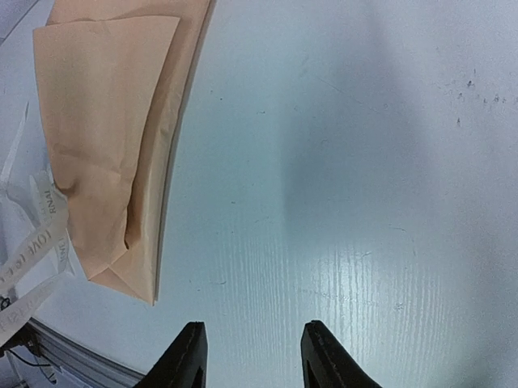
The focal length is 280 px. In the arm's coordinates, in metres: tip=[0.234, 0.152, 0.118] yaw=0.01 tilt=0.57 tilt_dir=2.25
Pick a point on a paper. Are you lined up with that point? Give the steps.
Paper: pixel (114, 58)
Where the gripper would land: (315, 255)
Gap right in the picture ≈ -0.158 m
Gap up in the picture ≈ 0.170 m
Picture right, in the arm's axes = (cos(yaw), sin(yaw)) = (cos(0.01), sin(0.01)) = (1.000, 0.010)
Picture up, in the arm's axes = (-sin(yaw), cos(yaw)) = (-0.010, 1.000)
Move = gap right · picture right + gap up · picture up = -0.158 · (1.000, 0.010) + 0.170 · (-0.010, 1.000) = (-0.160, 0.168) m
Goal = tip + move = (0.234, 0.152) + (-0.160, 0.168) = (0.074, 0.320) m
Distance to move = √((-0.160)² + 0.168²) = 0.232 m
Lined up (within 0.02 m)? 0.232 ≥ 0.02, so no
